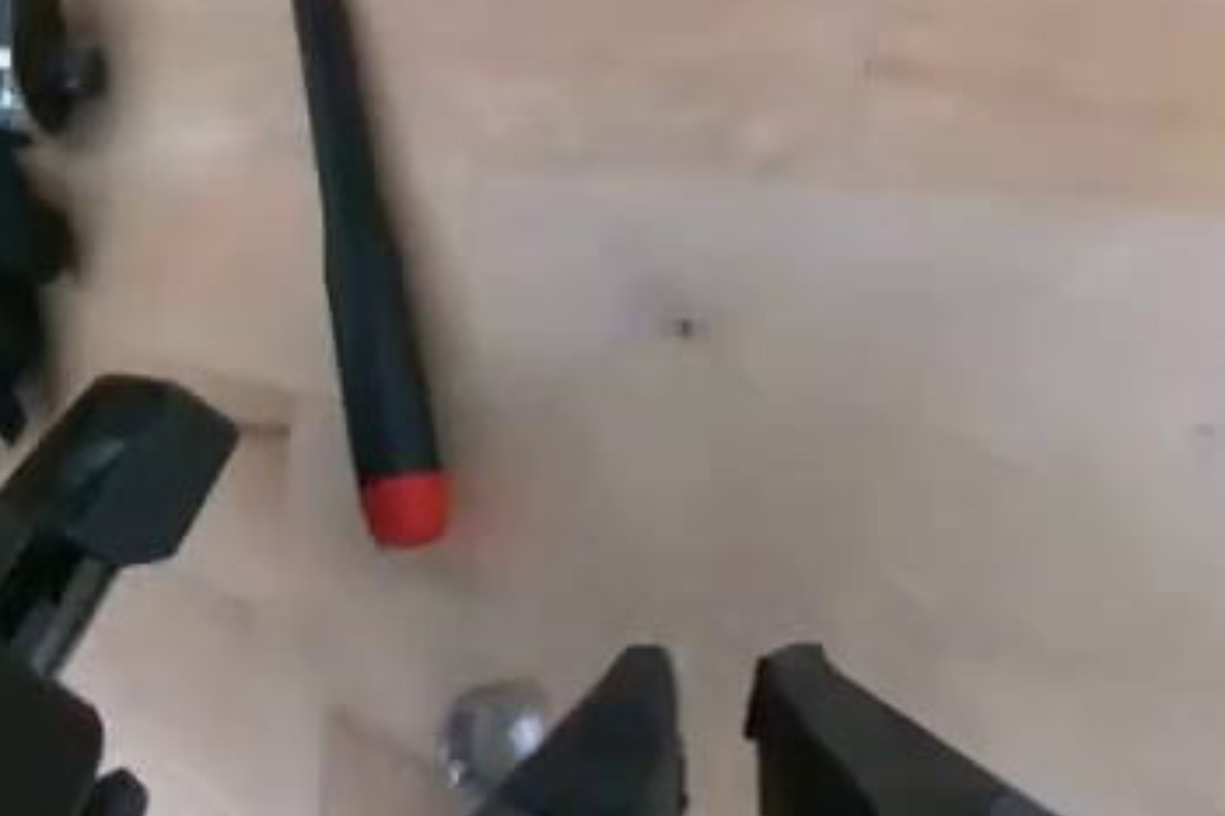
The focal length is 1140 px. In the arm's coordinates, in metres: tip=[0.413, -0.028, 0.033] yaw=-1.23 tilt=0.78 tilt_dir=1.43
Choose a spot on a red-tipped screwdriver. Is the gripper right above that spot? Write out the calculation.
Red-tipped screwdriver: pixel (355, 250)
Spot straight below the gripper: (927, 638)
Gap right in the image ≈ -0.099 m
Gap up in the image ≈ 0.059 m
Image right, in the arm's axes = (cos(yaw), sin(yaw)) = (cos(-1.23), sin(-1.23)) = (0.334, -0.942)
Image up, in the arm's axes = (-sin(yaw), cos(yaw)) = (0.942, 0.334)
Move = gap right × image right + gap up × image up = -0.099 × (0.334, -0.942) + 0.059 × (0.942, 0.334) = (0.023, 0.113) m
Target = tip + move = (0.413, -0.028) + (0.023, 0.113) = (0.436, 0.085) m
Distance to move = √(0.023² + 0.113²) = 0.115 m
Lined up (within 0.02 m)? 0.115 ≥ 0.02, so no
